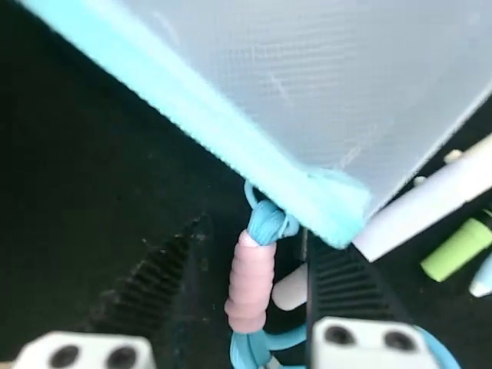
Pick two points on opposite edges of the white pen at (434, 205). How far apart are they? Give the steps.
True size ≈ 1.3 cm
Endpoints: (420, 184), (443, 218)
Size in pixels = √((443 − 420)² + (218 − 184)²) = 41 px
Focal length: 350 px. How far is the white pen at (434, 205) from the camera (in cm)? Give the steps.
Depth = focal length × true size / size in pixels = 350 × 1.3 / 41 = 11.1 cm
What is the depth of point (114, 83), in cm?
10.9
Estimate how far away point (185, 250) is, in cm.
10.8
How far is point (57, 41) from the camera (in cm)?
10.5
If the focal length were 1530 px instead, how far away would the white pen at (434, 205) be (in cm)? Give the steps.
Depth = focal length × true size / size in pixels = 1530 × 1.3 / 41 = 48.5 cm
